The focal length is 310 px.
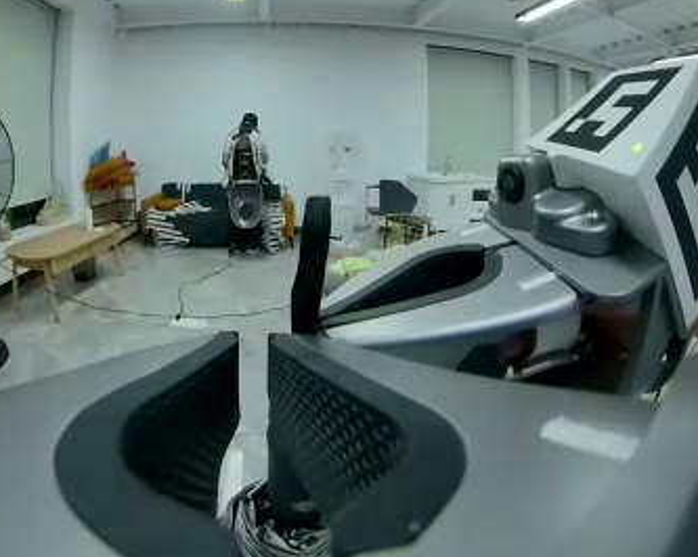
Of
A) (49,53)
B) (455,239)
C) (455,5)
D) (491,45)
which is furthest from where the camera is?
(491,45)

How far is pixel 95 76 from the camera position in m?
2.160

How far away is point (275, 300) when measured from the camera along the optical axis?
226.7cm

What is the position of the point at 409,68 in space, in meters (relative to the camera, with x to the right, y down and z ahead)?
(0.905, -2.532, 3.482)

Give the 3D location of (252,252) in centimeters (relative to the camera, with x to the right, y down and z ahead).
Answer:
(-95.8, -24.3, 311.0)

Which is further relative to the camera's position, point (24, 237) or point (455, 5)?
point (455, 5)

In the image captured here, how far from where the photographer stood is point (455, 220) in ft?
12.631

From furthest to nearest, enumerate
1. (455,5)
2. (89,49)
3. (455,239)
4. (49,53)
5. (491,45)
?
(491,45) → (455,5) → (89,49) → (49,53) → (455,239)

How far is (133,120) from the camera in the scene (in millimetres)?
2802

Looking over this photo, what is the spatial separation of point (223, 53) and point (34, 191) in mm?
2614

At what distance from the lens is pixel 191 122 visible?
3.032 m

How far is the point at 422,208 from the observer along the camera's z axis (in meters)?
3.780

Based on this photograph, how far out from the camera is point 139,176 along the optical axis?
3088 mm

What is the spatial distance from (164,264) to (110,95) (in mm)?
2302

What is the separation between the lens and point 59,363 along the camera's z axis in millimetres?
1194

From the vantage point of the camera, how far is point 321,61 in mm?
3177

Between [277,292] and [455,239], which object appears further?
[277,292]

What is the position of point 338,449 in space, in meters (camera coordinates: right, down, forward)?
(-0.001, 0.052, 0.098)

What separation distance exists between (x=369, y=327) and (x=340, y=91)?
3.920 metres

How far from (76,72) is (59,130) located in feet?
2.082

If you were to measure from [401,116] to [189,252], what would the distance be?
299.3cm

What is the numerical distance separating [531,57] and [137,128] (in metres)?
5.529

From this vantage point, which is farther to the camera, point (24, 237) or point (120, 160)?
point (120, 160)
